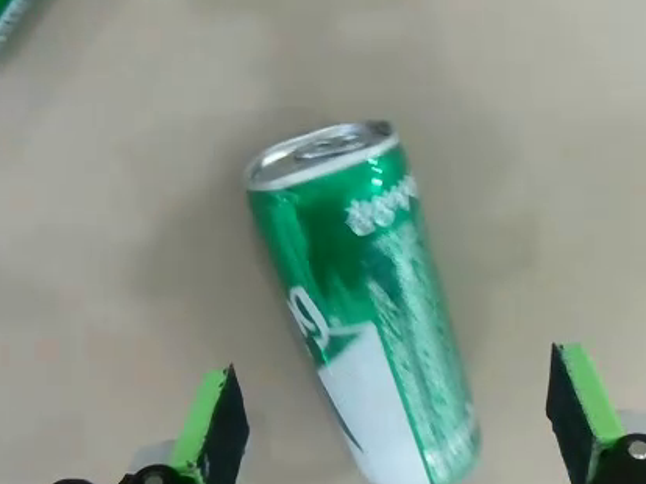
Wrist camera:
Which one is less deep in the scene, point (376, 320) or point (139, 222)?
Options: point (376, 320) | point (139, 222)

point (376, 320)

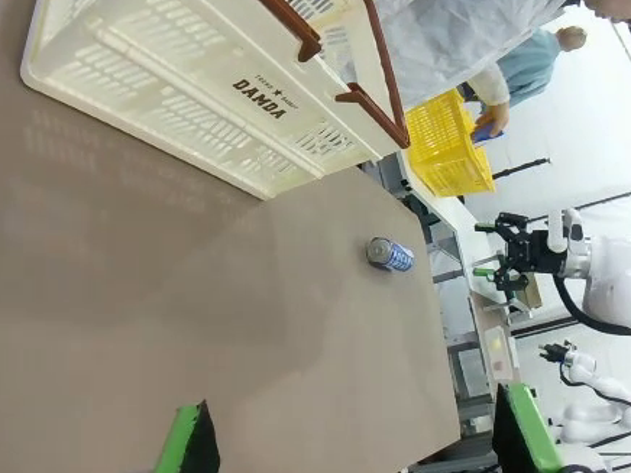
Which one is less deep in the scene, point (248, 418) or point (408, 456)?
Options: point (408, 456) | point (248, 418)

point (248, 418)

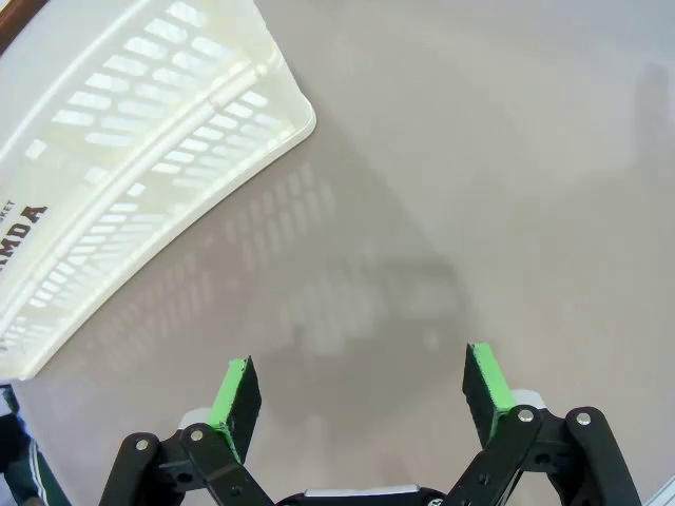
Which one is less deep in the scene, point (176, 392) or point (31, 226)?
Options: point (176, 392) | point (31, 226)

point (31, 226)

